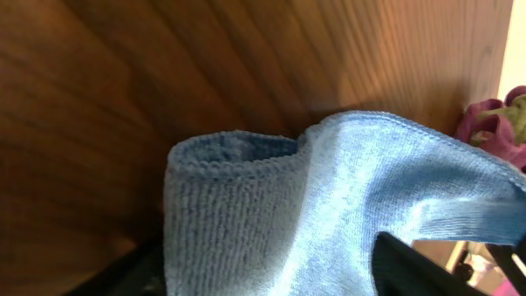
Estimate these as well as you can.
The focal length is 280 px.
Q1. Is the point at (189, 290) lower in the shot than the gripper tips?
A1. yes

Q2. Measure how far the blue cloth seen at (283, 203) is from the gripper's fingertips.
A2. 0.7 in

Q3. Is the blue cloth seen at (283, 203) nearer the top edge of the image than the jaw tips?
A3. yes

